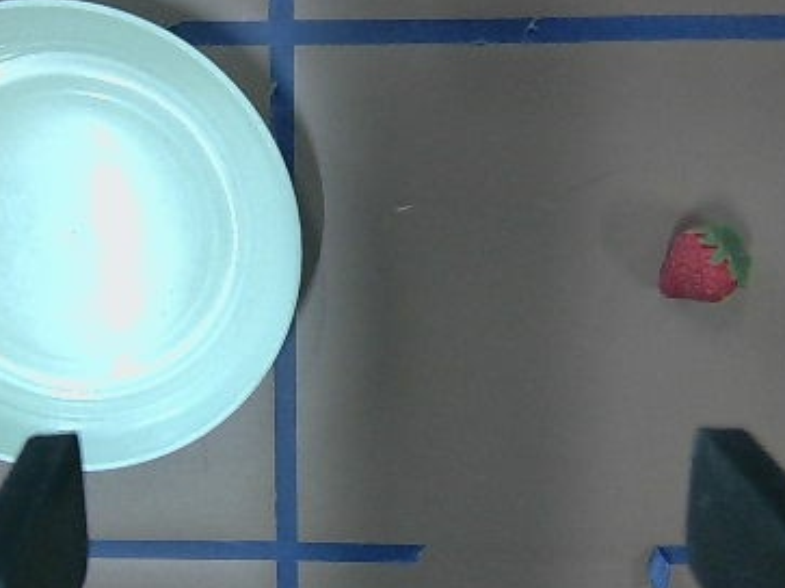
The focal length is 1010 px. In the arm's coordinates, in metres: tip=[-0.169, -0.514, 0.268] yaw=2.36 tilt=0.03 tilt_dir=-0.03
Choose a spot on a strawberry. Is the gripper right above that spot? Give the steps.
Strawberry: at (706, 269)
Going straight down, the gripper lands at: (367, 161)
Error right in the image ≈ 0.130 m
Error up in the image ≈ -0.039 m
Image right, in the arm's axes = (cos(yaw), sin(yaw)) = (cos(2.36), sin(2.36)) = (-0.710, 0.704)
Image up, in the arm's axes = (-sin(yaw), cos(yaw)) = (-0.704, -0.710)
Move = error right × image right + error up × image up = 0.130 × (-0.710, 0.704) + (-0.039) × (-0.704, -0.710) = (-0.065, 0.119) m
New position = tip + move = (-0.169, -0.514) + (-0.065, 0.119) = (-0.234, -0.395) m
Length of the move = √((-0.065)² + 0.119²) = 0.136 m
Lined up (within 0.02 m)? 0.136 ≥ 0.02, so no
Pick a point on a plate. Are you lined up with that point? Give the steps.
Plate: at (61, 217)
Going straight down, the gripper lands at: (367, 161)
Error right in the image ≈ -0.128 m
Error up in the image ≈ -0.020 m
Image right, in the arm's axes = (cos(yaw), sin(yaw)) = (cos(2.36), sin(2.36)) = (-0.710, 0.704)
Image up, in the arm's axes = (-sin(yaw), cos(yaw)) = (-0.704, -0.710)
Move = error right × image right + error up × image up = -0.128 × (-0.710, 0.704) + (-0.020) × (-0.704, -0.710) = (0.105, -0.076) m
New position = tip + move = (-0.169, -0.514) + (0.105, -0.076) = (-0.064, -0.590) m
Length of the move = √(0.105² + (-0.076)²) = 0.130 m
Lined up (within 0.02 m)? 0.130 ≥ 0.02, so no
